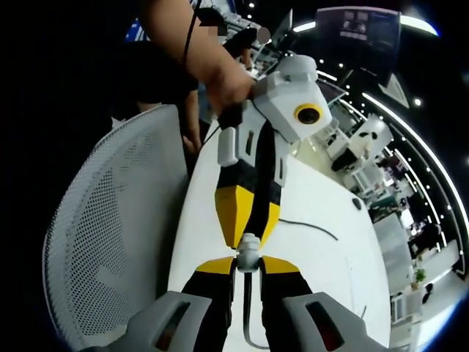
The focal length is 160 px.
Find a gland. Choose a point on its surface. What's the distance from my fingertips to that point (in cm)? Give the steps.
Where the fingertips would meet: pixel (246, 253), depth ≈ 12.5 cm
Gland: pixel (249, 251), depth ≈ 11.3 cm
Ahead = object depth − fingertip depth = 11.3 − 12.5 = -1.2 cm
Right of the fingertips ≈ 0.2 cm
Down from the fingertips ≈ -0.8 cm
Distance = √(ahead² + right² + down²) = √((-1.2)² + 0.2² + (-0.8)²) = 1.5 cm
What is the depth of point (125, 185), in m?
0.176
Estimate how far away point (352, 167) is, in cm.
296.3
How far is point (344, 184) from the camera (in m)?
2.882
